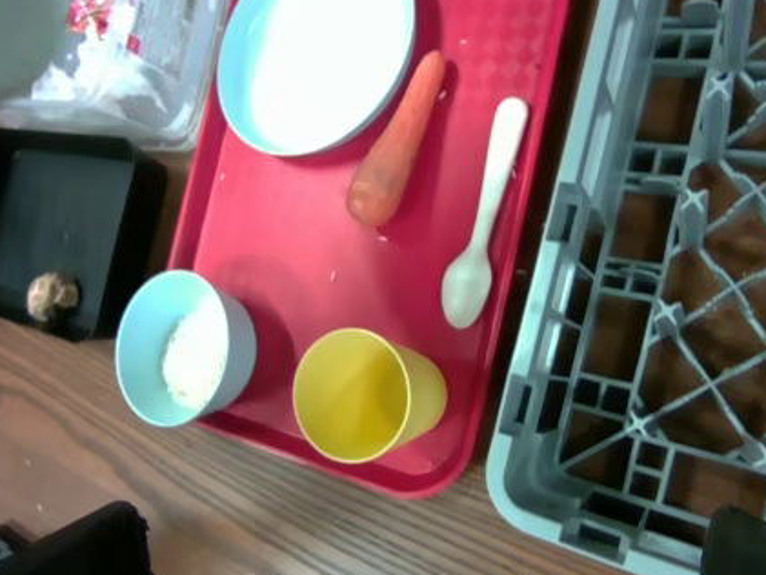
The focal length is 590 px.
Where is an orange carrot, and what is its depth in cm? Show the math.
Location: (386, 166)
Endpoints: (364, 223), (428, 53)
Size in pixels = √((428 − 364)² + (223 − 53)²) = 182 px
Actual size ≈ 13.0 cm
Depth = focal length × actual size ÷ size in pixels = 590 × 13.0 ÷ 182 = 42.1 cm
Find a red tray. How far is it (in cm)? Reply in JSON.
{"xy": [322, 273], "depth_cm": 45.2}
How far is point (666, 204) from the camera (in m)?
0.350
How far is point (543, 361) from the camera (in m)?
0.297
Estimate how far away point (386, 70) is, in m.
0.444
